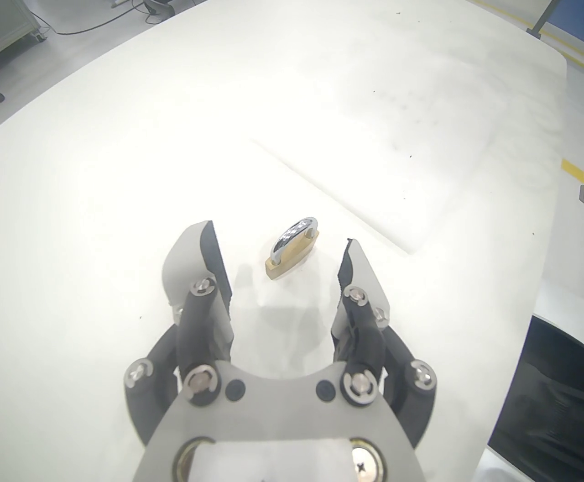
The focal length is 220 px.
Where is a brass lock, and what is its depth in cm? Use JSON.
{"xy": [297, 241], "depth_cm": 14.2}
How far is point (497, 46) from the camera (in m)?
0.332
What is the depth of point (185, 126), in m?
0.236
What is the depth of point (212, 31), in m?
0.313
